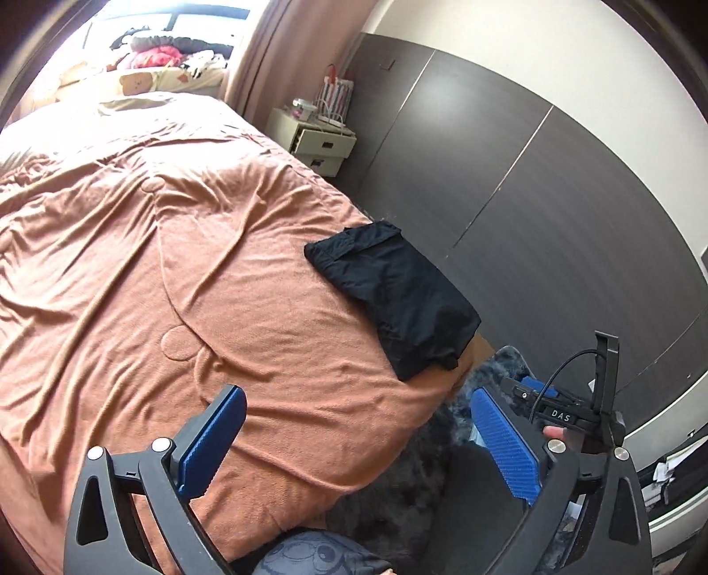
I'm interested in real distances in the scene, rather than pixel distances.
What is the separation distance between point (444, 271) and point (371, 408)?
1.145 meters

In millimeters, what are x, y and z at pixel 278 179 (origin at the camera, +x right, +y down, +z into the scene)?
(-170, -284, 549)

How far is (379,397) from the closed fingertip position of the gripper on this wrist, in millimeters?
230

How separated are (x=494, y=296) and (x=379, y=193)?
0.838 meters

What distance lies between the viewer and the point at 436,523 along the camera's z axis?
1.758 ft

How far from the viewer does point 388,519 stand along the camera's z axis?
1.723ft

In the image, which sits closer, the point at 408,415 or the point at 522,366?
the point at 408,415

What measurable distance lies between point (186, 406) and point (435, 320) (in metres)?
0.370

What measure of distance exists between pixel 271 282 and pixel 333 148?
1.293m

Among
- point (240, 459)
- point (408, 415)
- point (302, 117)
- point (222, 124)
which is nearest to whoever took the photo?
point (240, 459)

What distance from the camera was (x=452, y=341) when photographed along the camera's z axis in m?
0.423

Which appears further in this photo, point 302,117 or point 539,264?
point 302,117

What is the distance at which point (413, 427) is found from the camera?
1.132 ft

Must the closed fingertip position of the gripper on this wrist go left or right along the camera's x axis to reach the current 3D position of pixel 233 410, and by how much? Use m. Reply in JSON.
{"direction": "left", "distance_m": 0.049}

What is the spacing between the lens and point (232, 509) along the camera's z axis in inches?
7.09

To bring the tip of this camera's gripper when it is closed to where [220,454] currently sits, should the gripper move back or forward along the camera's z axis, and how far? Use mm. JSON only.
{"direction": "back", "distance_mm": 49}

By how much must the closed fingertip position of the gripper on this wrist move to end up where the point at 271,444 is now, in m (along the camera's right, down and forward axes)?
(-0.084, 0.107, 0.114)

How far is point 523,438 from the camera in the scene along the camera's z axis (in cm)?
7.4

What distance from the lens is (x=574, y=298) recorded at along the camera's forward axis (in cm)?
88.7

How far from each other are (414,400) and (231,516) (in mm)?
278

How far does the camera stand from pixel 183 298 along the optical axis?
0.302m

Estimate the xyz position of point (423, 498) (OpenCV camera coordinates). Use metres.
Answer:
(0.190, 0.533, 0.602)

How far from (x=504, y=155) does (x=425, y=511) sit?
52.99 inches

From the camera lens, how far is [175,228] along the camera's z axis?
1.231 feet

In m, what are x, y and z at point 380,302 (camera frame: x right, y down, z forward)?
(0.038, -0.005, 0.405)

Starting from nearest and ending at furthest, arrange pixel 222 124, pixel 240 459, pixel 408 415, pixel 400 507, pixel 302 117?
pixel 240 459, pixel 408 415, pixel 400 507, pixel 222 124, pixel 302 117

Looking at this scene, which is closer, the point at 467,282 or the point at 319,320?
the point at 319,320
